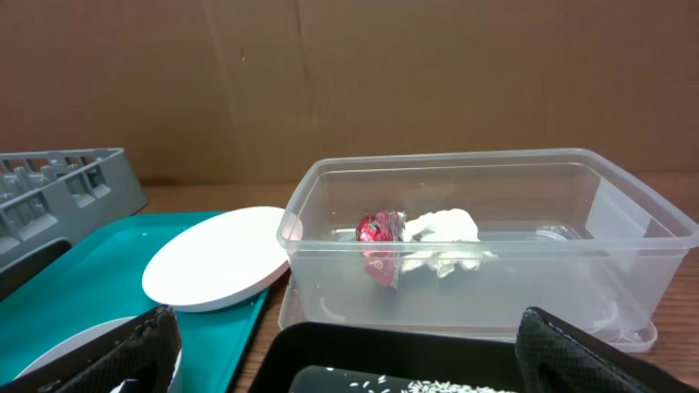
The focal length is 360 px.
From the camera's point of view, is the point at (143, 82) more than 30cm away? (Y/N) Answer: Y.
